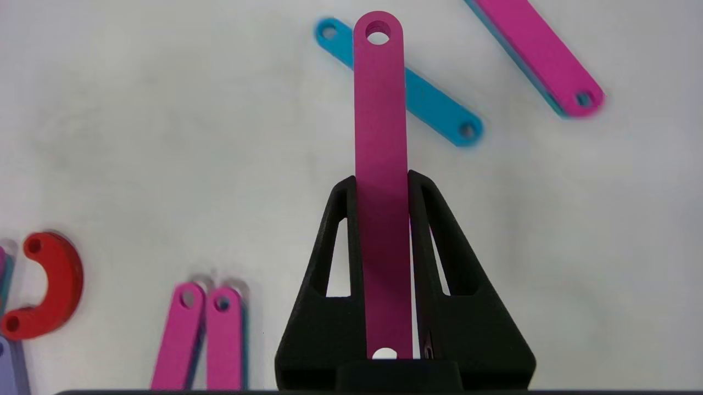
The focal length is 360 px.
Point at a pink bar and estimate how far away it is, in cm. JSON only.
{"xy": [379, 62], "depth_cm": 12.9}
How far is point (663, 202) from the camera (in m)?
0.182
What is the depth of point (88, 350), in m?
0.222
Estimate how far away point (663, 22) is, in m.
0.191
